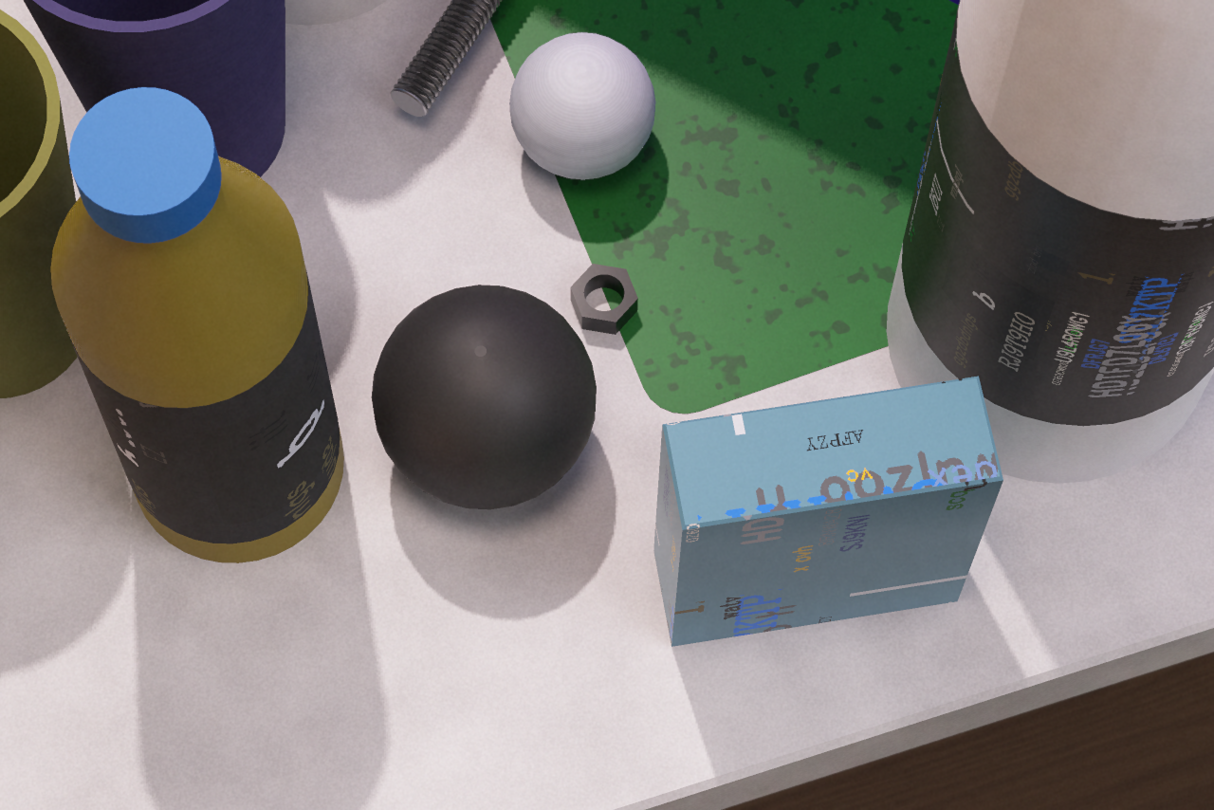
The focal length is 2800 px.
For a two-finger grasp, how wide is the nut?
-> 0.7 inches
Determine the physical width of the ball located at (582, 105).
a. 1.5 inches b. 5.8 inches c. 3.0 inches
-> a.
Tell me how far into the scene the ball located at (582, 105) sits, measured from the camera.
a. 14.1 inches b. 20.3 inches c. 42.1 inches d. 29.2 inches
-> d.
